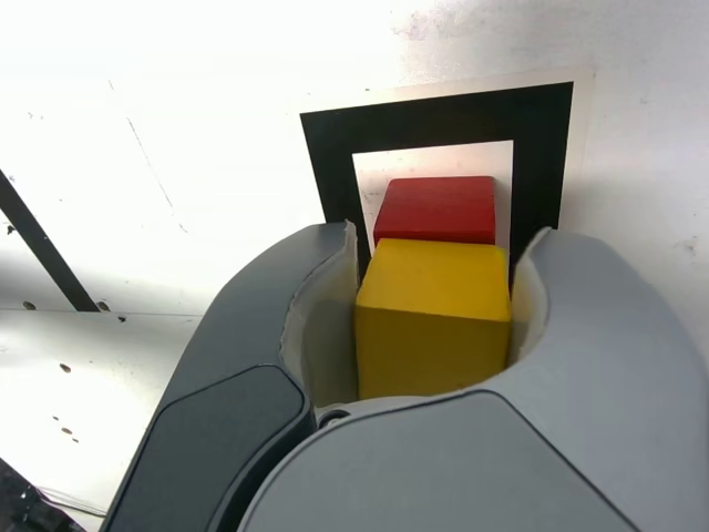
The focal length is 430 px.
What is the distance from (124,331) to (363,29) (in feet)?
0.796

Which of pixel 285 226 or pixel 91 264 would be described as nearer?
pixel 285 226

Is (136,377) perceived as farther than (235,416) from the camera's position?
Yes

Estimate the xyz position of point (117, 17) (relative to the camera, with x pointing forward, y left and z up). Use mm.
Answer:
(162, 88, 95)

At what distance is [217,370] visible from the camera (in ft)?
0.248

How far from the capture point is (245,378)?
0.073m

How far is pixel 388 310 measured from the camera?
0.112m

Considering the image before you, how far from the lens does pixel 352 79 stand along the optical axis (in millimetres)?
157

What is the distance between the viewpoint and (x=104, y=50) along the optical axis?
171 millimetres

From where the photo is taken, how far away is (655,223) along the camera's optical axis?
0.164 meters

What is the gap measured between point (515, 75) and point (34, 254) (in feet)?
0.910

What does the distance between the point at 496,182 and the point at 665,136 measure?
56 mm

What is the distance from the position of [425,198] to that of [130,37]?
0.427ft

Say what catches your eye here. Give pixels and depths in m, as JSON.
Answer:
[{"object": "yellow cube", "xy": [433, 317], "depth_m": 0.109}, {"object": "red cube", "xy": [439, 210], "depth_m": 0.149}]

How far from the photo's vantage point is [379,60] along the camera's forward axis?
0.496 feet

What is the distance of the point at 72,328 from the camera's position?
0.299m

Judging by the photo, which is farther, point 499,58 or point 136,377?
point 136,377

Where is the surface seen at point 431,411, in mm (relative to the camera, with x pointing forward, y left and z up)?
(61, -11, -20)
